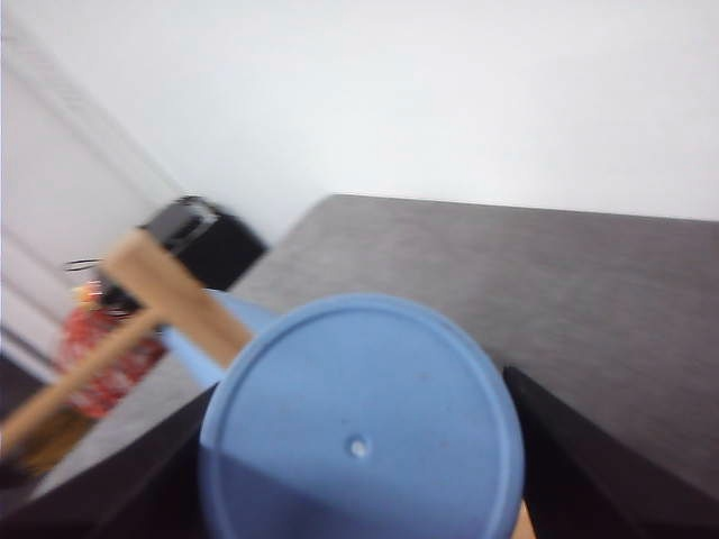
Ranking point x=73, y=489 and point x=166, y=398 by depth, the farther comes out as point x=166, y=398.
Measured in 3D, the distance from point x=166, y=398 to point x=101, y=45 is 80.7 cm.
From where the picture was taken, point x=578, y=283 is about 52.7 cm away.
